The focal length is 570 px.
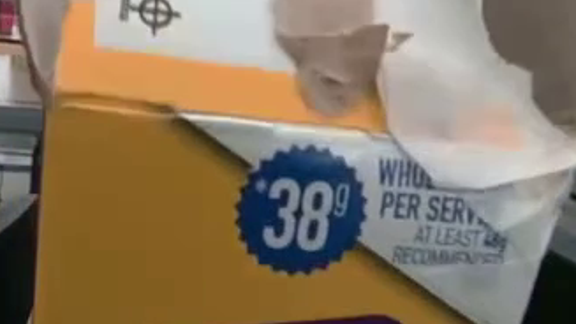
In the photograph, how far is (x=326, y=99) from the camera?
62mm

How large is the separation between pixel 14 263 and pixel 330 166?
54mm

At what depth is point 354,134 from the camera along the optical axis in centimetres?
6.2

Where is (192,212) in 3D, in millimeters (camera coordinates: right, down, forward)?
(-10, 5, 59)

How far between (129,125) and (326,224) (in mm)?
24

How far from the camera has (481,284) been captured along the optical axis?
70 mm

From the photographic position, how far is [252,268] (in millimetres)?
63

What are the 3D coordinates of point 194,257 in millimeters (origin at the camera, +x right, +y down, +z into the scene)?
(-10, 10, 61)

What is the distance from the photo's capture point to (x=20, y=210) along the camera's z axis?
0.088 m

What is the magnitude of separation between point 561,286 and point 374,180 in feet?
0.129

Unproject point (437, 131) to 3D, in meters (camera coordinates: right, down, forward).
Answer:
(0.016, -0.004, 0.065)

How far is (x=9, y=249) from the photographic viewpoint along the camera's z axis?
0.083 m

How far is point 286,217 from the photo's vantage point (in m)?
0.062

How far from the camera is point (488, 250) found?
69 millimetres

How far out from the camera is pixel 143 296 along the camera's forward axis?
6.1 centimetres

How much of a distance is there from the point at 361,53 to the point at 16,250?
0.200 feet

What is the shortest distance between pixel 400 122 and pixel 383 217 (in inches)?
0.41
